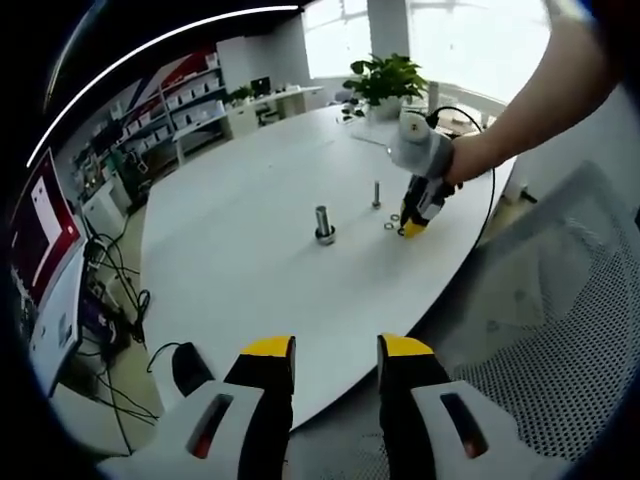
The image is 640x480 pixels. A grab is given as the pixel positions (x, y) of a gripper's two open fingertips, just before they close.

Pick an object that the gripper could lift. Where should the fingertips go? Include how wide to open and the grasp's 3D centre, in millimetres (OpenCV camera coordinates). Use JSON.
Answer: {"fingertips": [[313, 227], [334, 222]], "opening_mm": 35, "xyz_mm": [-15, -30, 350]}

